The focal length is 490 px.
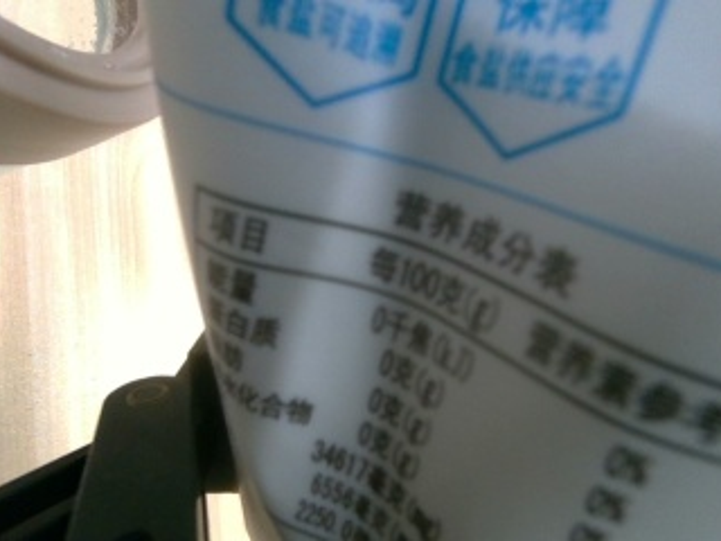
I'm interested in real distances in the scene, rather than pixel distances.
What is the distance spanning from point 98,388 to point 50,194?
0.063 metres

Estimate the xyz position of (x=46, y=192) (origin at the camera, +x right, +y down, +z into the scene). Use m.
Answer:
(-0.096, -0.024, 0.150)

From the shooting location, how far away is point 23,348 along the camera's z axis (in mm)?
134

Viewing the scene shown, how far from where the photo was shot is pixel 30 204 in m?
0.144

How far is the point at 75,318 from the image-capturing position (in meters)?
0.152

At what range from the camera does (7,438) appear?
125 mm

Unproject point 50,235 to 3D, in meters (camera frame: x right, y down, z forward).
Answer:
(-0.094, -0.011, 0.149)

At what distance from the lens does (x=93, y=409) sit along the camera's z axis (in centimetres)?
15.3

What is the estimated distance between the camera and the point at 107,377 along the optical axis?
16.0 centimetres

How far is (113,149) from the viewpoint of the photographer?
18.3cm

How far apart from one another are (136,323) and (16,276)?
45 mm

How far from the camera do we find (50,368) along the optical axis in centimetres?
14.1

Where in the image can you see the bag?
(517,271)

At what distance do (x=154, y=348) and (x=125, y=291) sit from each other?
0.94 inches
